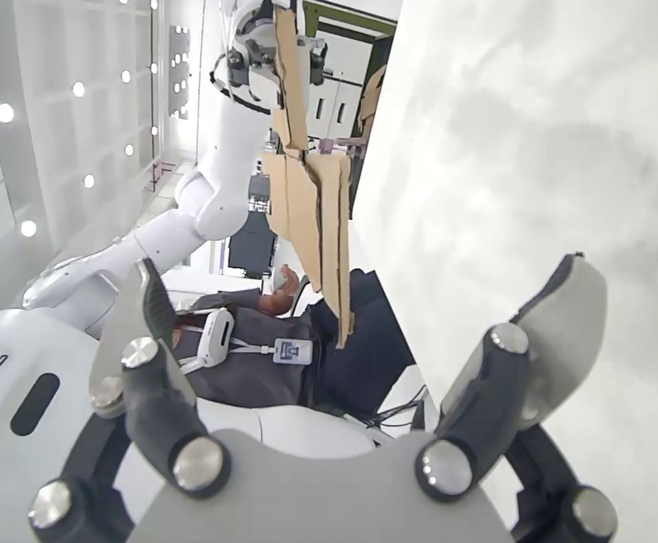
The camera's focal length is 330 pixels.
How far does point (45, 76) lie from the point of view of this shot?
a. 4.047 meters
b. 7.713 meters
a. 4.047 meters
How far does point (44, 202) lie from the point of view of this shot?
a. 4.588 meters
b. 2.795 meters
a. 4.588 meters
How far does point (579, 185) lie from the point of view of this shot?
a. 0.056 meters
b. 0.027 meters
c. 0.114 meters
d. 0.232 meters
d. 0.232 meters
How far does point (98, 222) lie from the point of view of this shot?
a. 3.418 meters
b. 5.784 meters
b. 5.784 meters
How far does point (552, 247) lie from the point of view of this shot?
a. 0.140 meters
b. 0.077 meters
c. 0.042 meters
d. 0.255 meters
d. 0.255 meters
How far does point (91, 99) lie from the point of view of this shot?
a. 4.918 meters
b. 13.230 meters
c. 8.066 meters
a. 4.918 meters
